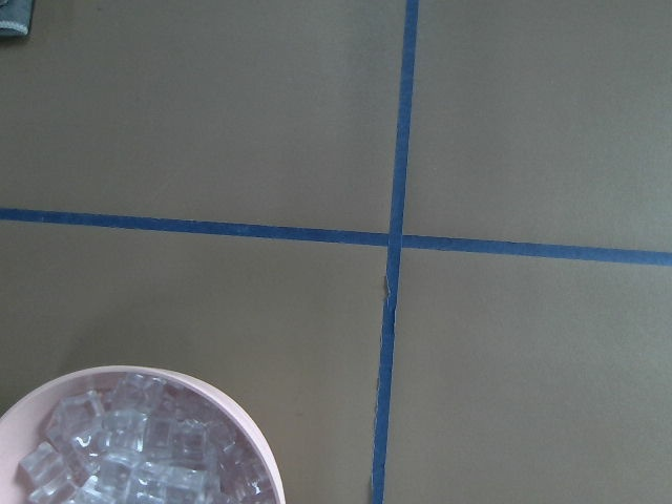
I need the actual distance from the point at (341, 279) to the point at (578, 134), not the on-screen one. (Unit: centimetres)
~21.5 centimeters

The point at (296, 329) is further than the point at (192, 447) by how much in centimetres?
~5.4 centimeters

Estimate depth: the point at (58, 414). (Unit: centimetres)
~32.4 centimeters

Checking: how far is the point at (341, 279) from my camera right now in centimetres?
~38.0 centimeters

Find the distance between the point at (297, 338) and the camera. (Unit: centimetres)
~37.9 centimeters

Please tell me the depth of the point at (278, 324) as seen from the camera. (Unit: centimetres)
~38.1 centimeters

